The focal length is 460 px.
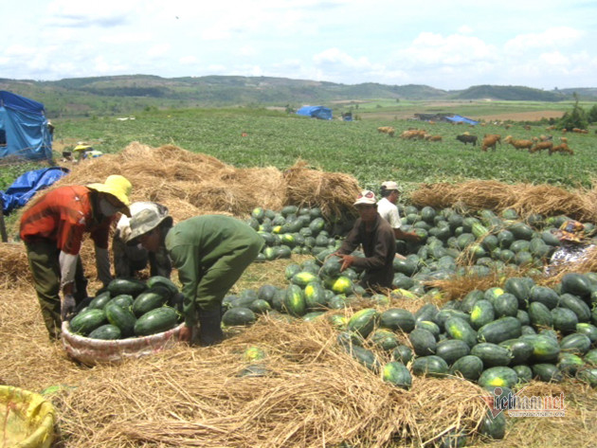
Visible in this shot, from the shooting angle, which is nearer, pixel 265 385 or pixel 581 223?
pixel 265 385

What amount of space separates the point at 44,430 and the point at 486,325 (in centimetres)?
461

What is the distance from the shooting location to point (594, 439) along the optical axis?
170 inches

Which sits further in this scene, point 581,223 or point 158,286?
point 581,223

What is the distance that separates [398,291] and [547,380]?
91.5 inches

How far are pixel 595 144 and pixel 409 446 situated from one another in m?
45.2

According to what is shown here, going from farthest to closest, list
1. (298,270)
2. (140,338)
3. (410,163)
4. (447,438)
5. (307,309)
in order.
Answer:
(410,163) > (298,270) > (307,309) > (140,338) > (447,438)

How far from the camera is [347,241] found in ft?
24.3

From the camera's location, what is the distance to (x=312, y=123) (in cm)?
6066

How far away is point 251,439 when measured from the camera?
12.5ft

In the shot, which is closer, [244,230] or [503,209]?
[244,230]

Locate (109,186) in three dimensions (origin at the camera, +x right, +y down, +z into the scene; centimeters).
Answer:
(-228, -46, 557)

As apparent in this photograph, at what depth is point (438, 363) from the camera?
4902 millimetres

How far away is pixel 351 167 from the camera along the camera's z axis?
21.7m

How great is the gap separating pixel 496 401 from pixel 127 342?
3885 millimetres

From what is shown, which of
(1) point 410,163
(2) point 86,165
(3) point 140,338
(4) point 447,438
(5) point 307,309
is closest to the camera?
(4) point 447,438

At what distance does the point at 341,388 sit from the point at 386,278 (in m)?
3.39

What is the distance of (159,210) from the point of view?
211 inches

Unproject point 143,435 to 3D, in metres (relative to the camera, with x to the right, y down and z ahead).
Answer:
(-1.29, 1.76, 3.84)

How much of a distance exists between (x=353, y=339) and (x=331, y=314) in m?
0.73

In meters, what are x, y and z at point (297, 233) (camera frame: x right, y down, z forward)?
(-0.03, 0.22, 10.93)

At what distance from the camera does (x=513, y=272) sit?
6.92 meters

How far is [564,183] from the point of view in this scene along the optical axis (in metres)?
17.5
